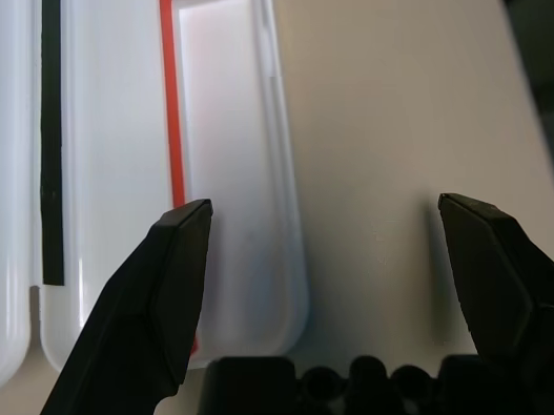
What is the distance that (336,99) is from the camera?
0.146m

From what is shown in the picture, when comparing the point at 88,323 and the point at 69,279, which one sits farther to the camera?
the point at 69,279

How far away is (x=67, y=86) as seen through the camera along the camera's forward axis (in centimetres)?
16.0

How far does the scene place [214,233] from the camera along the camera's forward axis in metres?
0.143

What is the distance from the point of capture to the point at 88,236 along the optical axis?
0.485 ft

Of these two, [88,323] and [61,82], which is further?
[61,82]

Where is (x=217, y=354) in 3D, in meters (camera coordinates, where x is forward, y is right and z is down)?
(0.136, -0.019, 0.047)

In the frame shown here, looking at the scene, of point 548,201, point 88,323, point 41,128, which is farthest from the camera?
point 41,128

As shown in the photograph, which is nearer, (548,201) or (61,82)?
(548,201)

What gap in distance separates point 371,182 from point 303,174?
0.077 ft

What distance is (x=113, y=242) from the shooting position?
0.481 feet

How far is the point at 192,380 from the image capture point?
0.137m

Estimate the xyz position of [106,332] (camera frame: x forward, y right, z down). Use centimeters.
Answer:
(7.3, -2.9, 2.2)

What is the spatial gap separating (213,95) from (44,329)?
98mm

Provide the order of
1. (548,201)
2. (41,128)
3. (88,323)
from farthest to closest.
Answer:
(41,128), (548,201), (88,323)

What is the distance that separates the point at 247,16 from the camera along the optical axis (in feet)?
0.503

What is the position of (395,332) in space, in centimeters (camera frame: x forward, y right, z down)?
(13.0, 3.7, 3.9)

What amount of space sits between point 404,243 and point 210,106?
0.272ft

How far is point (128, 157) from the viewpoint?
151 millimetres

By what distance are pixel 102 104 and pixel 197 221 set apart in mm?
75

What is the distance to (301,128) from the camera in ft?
0.481
